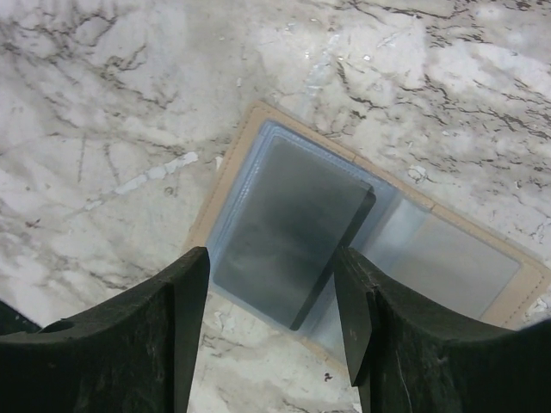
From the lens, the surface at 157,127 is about 214 mm away.
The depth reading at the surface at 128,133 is 221 mm.
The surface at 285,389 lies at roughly 220 mm from the camera.
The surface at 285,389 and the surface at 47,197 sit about 198 mm from each other.
